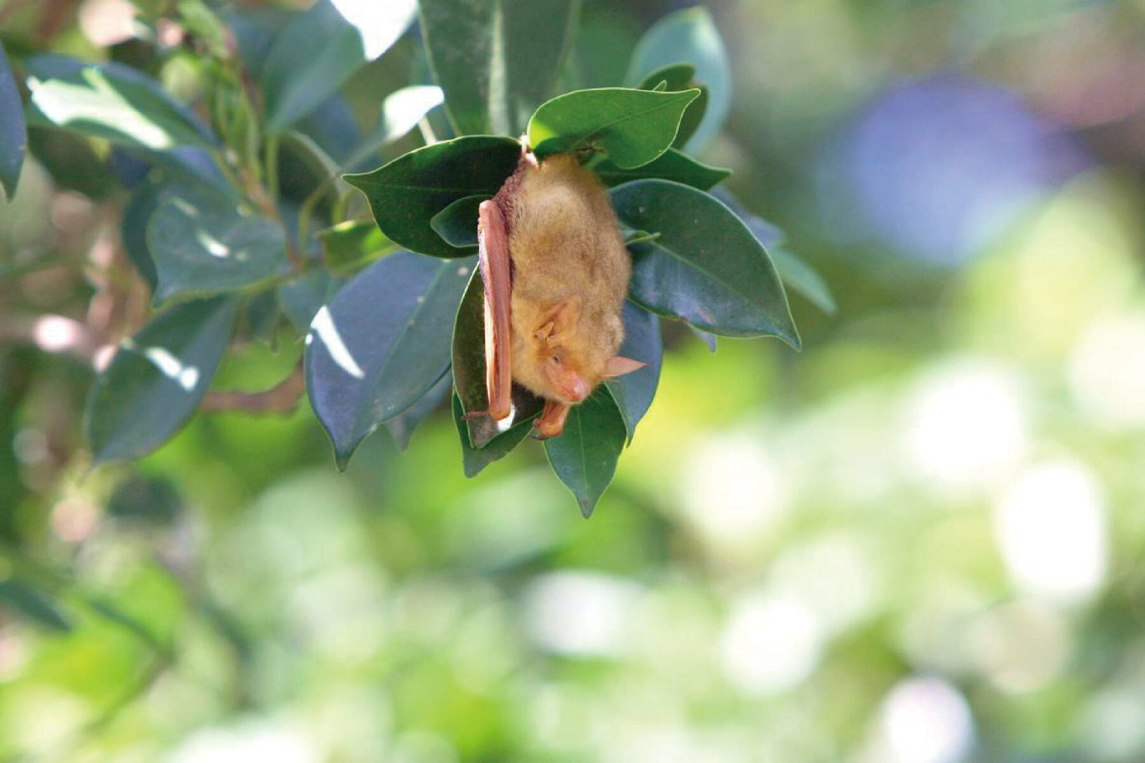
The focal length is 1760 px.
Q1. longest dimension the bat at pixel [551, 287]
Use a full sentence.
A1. Measured along its longest side, the bat at pixel [551, 287] is about 5.9 cm.

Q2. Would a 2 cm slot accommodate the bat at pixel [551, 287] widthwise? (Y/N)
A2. N

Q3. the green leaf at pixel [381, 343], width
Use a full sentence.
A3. A gripper closing on the green leaf at pixel [381, 343] needs an opening of about 3.0 cm.

